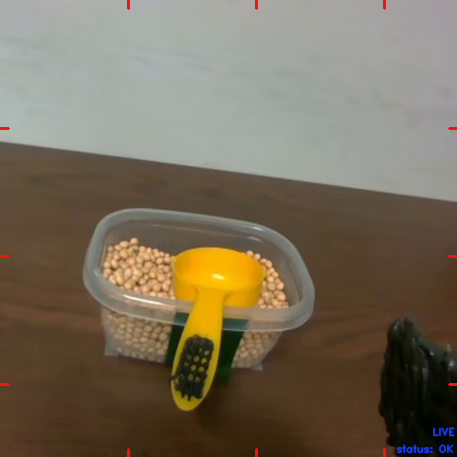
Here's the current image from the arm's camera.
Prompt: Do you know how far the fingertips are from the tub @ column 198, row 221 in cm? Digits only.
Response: 25.5

